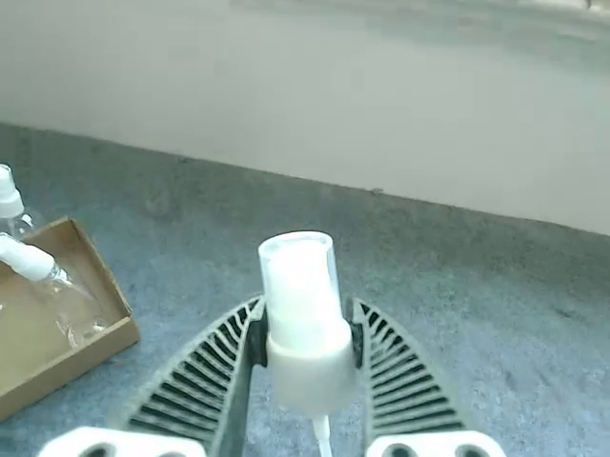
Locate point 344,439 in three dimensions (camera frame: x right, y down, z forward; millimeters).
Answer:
(25, 181, 371)

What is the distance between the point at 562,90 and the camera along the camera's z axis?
0.41m

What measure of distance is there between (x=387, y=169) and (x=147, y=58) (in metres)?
0.30

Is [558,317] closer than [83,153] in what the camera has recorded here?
Yes

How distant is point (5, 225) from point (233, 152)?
265 millimetres

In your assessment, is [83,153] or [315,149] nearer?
[315,149]

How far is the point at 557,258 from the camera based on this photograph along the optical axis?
1.672ft

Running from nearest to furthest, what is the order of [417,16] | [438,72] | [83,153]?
1. [417,16]
2. [438,72]
3. [83,153]

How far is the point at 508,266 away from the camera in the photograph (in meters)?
0.50

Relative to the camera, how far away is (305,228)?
0.51 m

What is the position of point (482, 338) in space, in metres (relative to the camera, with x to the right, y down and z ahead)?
(0.170, 0.112, 0.439)

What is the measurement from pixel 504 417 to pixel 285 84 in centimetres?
39.4

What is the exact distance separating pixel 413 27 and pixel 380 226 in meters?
0.22

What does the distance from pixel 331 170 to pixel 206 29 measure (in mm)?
214

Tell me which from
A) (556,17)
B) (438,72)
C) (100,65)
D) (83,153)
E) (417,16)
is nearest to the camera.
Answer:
(556,17)

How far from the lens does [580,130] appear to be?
438mm

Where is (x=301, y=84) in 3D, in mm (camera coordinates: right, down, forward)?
(-15, -156, 461)

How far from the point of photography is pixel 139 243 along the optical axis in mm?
486

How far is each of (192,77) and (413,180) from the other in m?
0.29

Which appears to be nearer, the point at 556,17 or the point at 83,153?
the point at 556,17

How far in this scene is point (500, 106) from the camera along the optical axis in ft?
1.43

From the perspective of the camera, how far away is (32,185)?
1.738ft

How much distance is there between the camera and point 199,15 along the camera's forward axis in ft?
1.39
